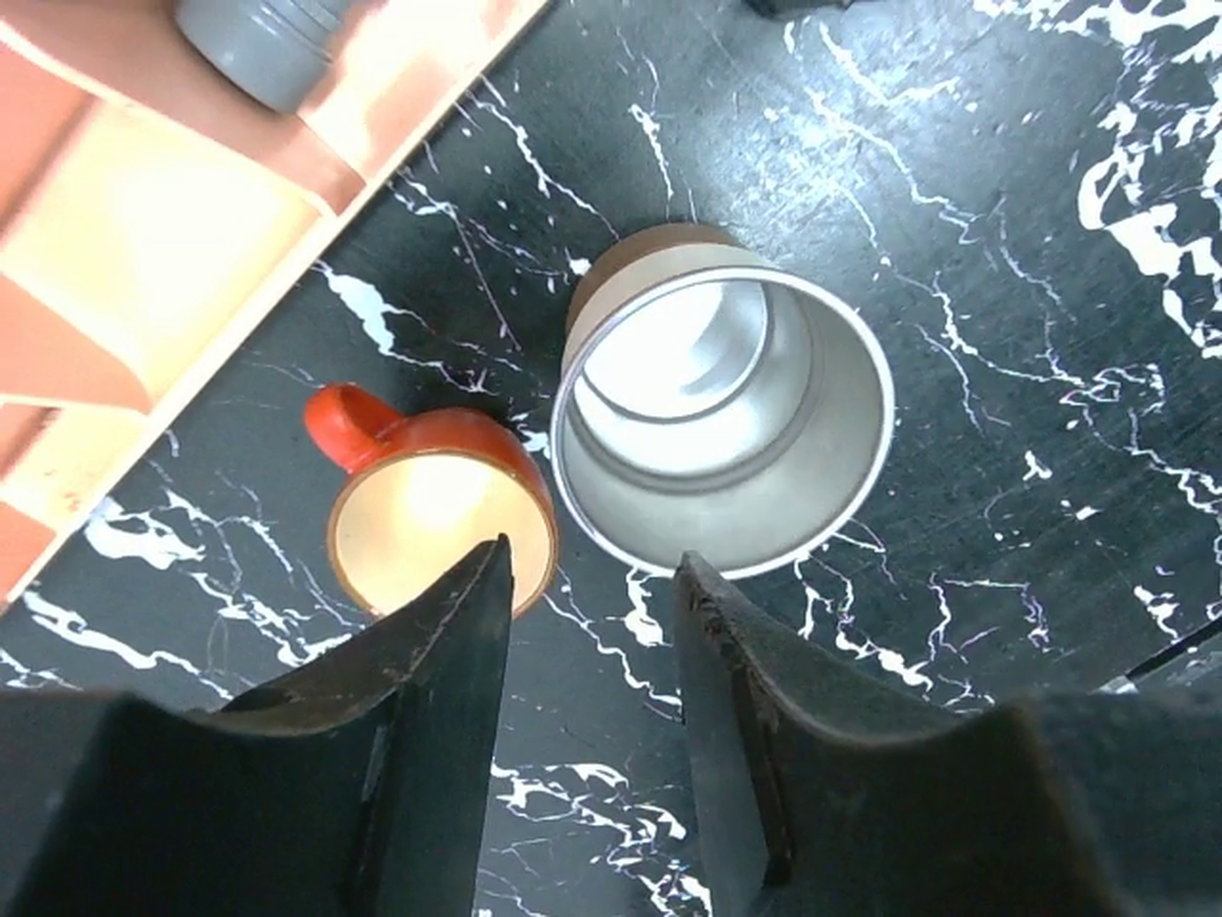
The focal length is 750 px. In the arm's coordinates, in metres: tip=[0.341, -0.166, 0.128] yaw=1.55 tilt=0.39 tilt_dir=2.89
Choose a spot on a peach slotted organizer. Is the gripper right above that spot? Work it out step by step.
Peach slotted organizer: at (167, 205)
Going straight down, the gripper lands at: (578, 486)
Offset right in the image ≈ -0.101 m
Offset up in the image ≈ 0.056 m
Image right, in the arm's axes = (cos(yaw), sin(yaw)) = (cos(1.55), sin(1.55)) = (0.021, 1.000)
Image up, in the arm's axes = (-sin(yaw), cos(yaw)) = (-1.000, 0.021)
Move = offset right × image right + offset up × image up = -0.101 × (0.021, 1.000) + 0.056 × (-1.000, 0.021) = (-0.058, -0.100) m
Goal = tip + move = (0.341, -0.166) + (-0.058, -0.100) = (0.283, -0.266) m
Length of the move = √((-0.058)² + (-0.100)²) = 0.116 m
Lined up (within 0.02 m)? 0.116 ≥ 0.02, so no
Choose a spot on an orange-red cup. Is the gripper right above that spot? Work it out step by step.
Orange-red cup: at (443, 482)
Going straight down, the gripper lands at: (578, 486)
Offset right in the image ≈ -0.035 m
Offset up in the image ≈ -0.015 m
Image right, in the arm's axes = (cos(yaw), sin(yaw)) = (cos(1.55), sin(1.55)) = (0.021, 1.000)
Image up, in the arm's axes = (-sin(yaw), cos(yaw)) = (-1.000, 0.021)
Move = offset right × image right + offset up × image up = -0.035 × (0.021, 1.000) + (-0.015) × (-1.000, 0.021) = (0.014, -0.035) m
Goal = tip + move = (0.341, -0.166) + (0.014, -0.035) = (0.355, -0.201) m
Length of the move = √(0.014² + (-0.035)²) = 0.038 m
Lined up (within 0.02 m)? 0.038 ≥ 0.02, so no
